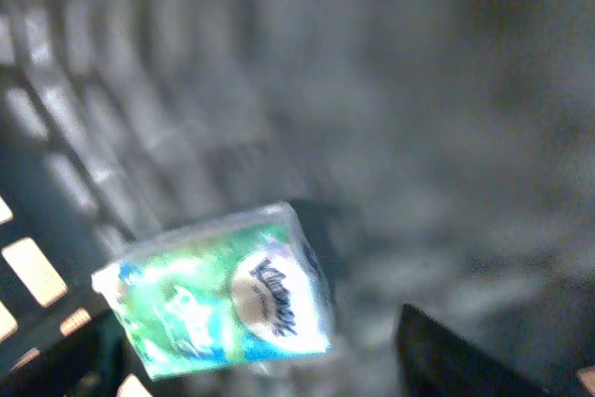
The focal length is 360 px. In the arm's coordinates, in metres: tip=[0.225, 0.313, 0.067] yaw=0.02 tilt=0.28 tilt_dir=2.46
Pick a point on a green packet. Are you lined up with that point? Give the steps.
Green packet: at (214, 291)
Going straight down, the gripper lands at: (272, 287)
Error right in the picture ≈ -0.020 m
Error up in the picture ≈ -0.004 m
Picture right, in the arm's axes = (cos(yaw), sin(yaw)) = (cos(0.02), sin(0.02)) = (1.000, 0.020)
Picture up, in the arm's axes = (-sin(yaw), cos(yaw)) = (-0.020, 1.000)
Move = error right × picture right + error up × picture up = -0.020 × (1.000, 0.020) + (-0.004) × (-0.020, 1.000) = (-0.020, -0.004) m
Goal = tip + move = (0.225, 0.313) + (-0.020, -0.004) = (0.205, 0.309) m
Distance to move = √((-0.020)² + (-0.004)²) = 0.02040 m
Lined up (within 0.02 m)? 0.02040 ≥ 0.02, so no
